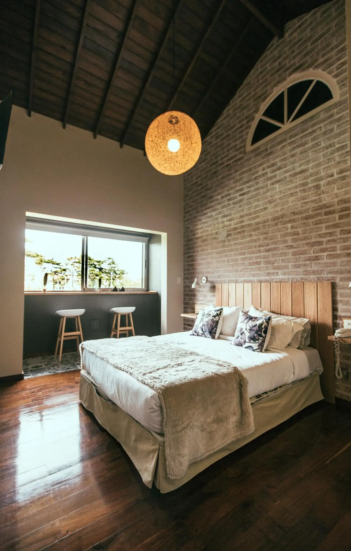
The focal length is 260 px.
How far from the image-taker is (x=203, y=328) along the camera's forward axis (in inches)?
135

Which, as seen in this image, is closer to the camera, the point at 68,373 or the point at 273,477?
the point at 273,477

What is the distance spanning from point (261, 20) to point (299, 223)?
8.44 ft

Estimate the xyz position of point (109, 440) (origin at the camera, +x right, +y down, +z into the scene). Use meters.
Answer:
(-0.52, 1.31, 2.10)

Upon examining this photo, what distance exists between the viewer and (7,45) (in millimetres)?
3184

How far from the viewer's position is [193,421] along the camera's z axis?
1.64 metres

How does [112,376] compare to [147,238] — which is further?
[147,238]

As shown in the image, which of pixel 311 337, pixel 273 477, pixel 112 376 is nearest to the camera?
pixel 273 477

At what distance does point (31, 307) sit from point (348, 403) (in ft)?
15.3

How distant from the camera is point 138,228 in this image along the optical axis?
15.6ft

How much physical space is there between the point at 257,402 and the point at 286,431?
0.42 meters

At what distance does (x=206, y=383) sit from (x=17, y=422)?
1843mm

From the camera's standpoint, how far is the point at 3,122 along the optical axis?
1.52 meters

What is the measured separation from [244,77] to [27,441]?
17.6 ft

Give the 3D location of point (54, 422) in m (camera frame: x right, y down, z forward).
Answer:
(-1.09, 1.32, 2.38)

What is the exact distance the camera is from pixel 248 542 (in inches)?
50.1

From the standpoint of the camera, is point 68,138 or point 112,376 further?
point 68,138

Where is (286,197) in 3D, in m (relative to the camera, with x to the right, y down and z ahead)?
(1.40, -0.99, 3.34)

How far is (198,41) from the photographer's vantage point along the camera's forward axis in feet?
12.1

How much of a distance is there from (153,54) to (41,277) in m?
3.94

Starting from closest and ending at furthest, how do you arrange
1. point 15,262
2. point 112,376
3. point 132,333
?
point 112,376, point 15,262, point 132,333

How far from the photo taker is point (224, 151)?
14.4ft

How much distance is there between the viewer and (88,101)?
398cm
